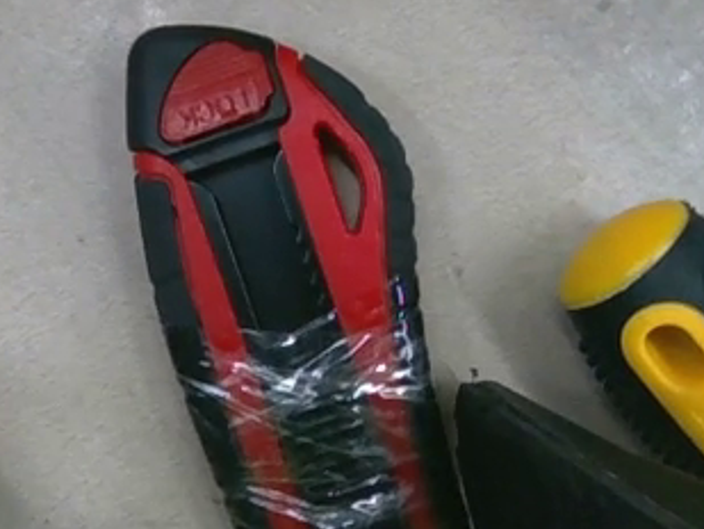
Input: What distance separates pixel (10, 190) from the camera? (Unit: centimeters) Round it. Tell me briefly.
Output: The depth of pixel (10, 190) is 15 centimetres.
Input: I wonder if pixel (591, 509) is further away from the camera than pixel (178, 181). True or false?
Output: false
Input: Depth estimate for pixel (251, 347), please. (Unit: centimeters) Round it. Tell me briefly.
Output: The distance between the lens and pixel (251, 347) is 14 centimetres.
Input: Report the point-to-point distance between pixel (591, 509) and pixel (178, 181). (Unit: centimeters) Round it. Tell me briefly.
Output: Straight-line distance, pixel (591, 509) to pixel (178, 181): 7 centimetres.
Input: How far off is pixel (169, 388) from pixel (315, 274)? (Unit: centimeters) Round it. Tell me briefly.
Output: Measured point to point, pixel (315, 274) and pixel (169, 388) are 3 centimetres apart.
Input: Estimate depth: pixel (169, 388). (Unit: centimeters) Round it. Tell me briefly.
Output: Pixel (169, 388) sits 16 centimetres from the camera.
